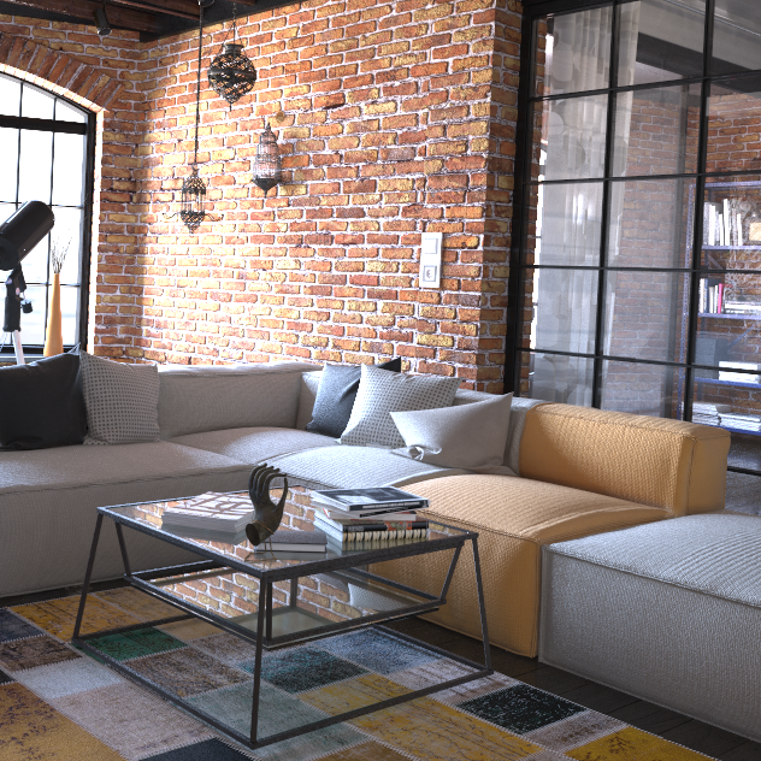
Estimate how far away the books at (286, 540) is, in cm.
271.5
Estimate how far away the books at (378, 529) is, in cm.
291.5
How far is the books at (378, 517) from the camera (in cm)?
293.7
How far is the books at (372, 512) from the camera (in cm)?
291.6
